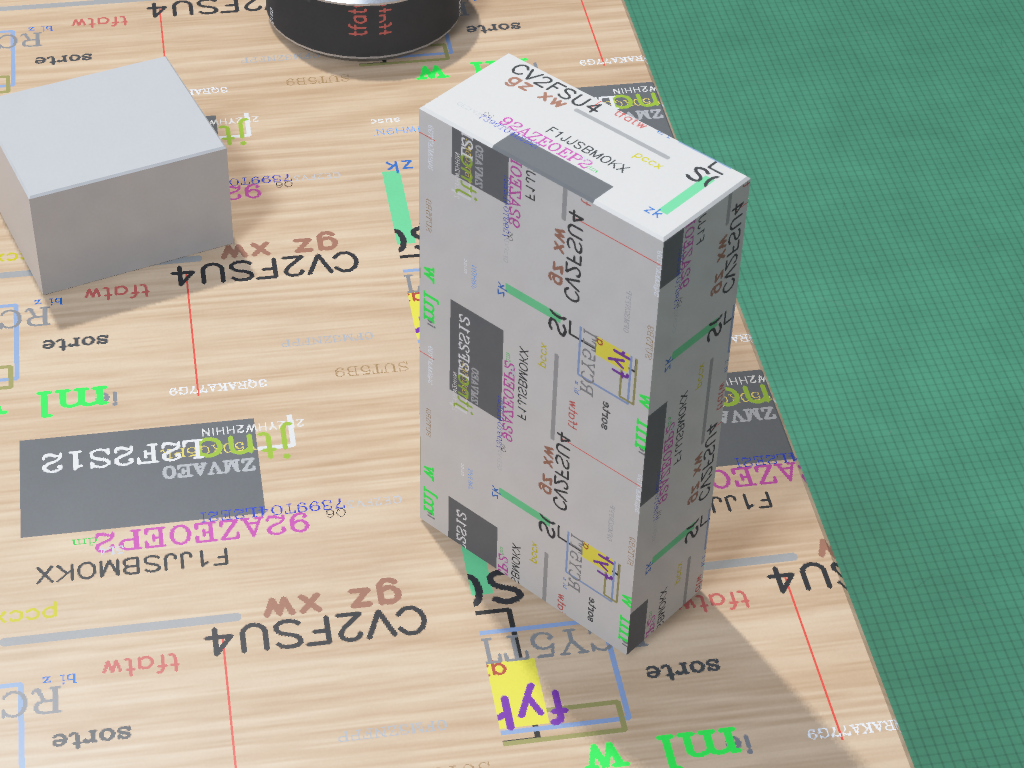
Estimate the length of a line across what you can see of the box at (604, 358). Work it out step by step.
Real span ≈ 9.8 cm
Edge pixels: (420, 336), (726, 373)
Span in pixels = √((726 - 420)² + (373 - 336)²) = 308 px
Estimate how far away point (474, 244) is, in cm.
65.6
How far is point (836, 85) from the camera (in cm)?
249.6
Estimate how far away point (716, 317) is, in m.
0.646
